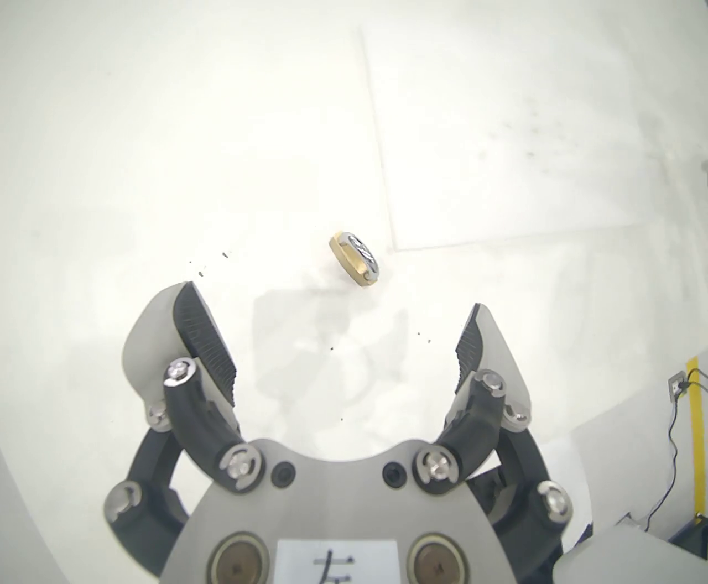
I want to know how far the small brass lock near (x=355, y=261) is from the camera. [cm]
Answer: 19.1 centimetres
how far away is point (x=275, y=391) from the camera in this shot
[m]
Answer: 0.223 metres
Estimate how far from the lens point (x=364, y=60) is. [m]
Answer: 0.221 metres
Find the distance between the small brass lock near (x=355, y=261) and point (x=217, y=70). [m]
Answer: 0.194 metres
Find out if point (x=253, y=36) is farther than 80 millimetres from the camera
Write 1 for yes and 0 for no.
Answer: 1
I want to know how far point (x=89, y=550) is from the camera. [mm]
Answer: 204 millimetres
